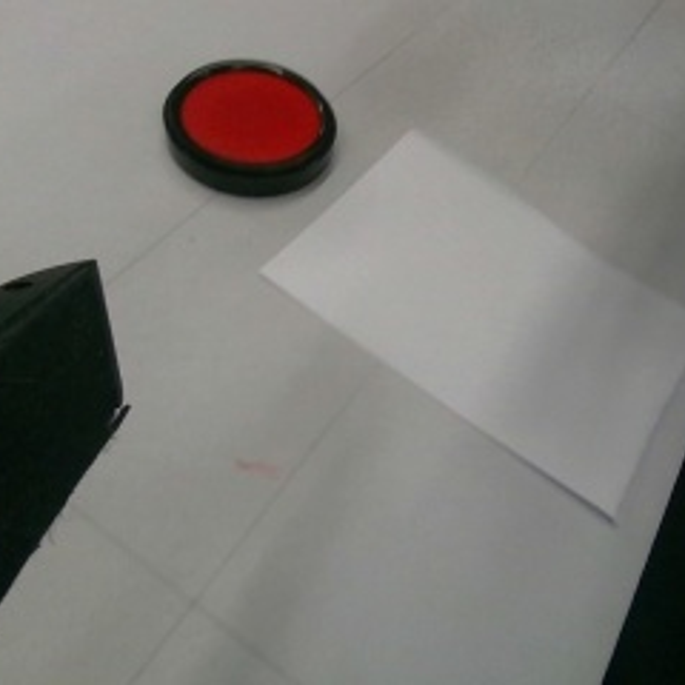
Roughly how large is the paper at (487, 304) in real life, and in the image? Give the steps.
Actual size ≈ 14.9 cm
Edges: (334, 203), (657, 418)
Size in the image = √((657 - 334)² + (418 - 203)²) = 388 px
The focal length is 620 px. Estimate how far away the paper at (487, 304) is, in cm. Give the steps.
Depth = focal length · actual size / size in the image = 620 · 14.9 / 388 = 23.8 cm
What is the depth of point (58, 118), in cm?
24.8
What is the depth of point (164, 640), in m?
0.162
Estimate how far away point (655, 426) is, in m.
0.226
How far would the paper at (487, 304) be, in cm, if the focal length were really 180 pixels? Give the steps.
Depth = focal length · actual size / size in the image = 180 · 14.9 / 388 = 6.9 cm
